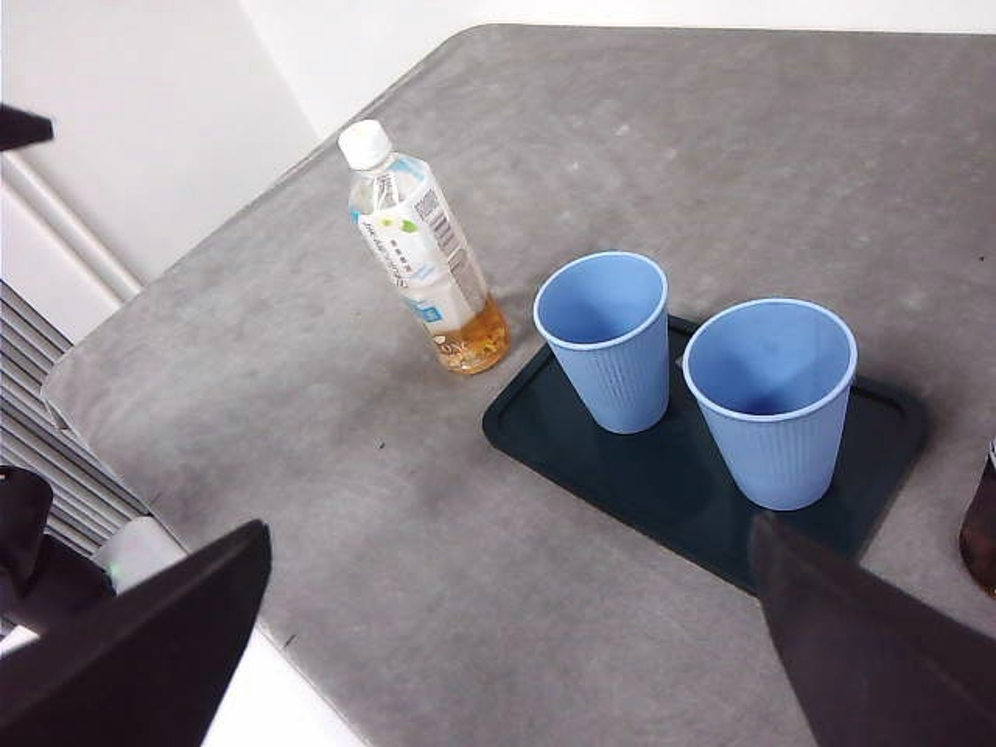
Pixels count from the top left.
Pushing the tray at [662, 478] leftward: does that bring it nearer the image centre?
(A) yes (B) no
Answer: (A) yes
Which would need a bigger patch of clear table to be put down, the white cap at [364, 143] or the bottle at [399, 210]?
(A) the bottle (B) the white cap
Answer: (A) the bottle
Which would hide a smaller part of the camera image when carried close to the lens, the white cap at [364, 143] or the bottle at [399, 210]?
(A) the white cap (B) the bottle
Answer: (A) the white cap
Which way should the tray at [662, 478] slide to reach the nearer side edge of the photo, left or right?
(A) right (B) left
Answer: (A) right
